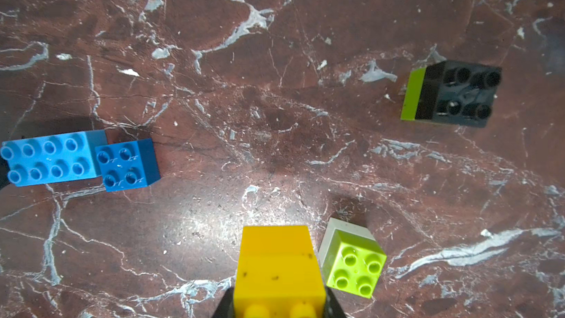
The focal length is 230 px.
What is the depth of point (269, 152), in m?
0.181
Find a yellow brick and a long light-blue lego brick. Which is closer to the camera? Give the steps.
Yellow brick: at (279, 289), depth ≈ 8.2 cm
Long light-blue lego brick: at (45, 159), depth ≈ 16.6 cm
Compare the depths: 8.2 < 16.6
Answer: yellow brick
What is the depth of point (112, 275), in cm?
20.7
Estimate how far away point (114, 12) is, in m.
0.166
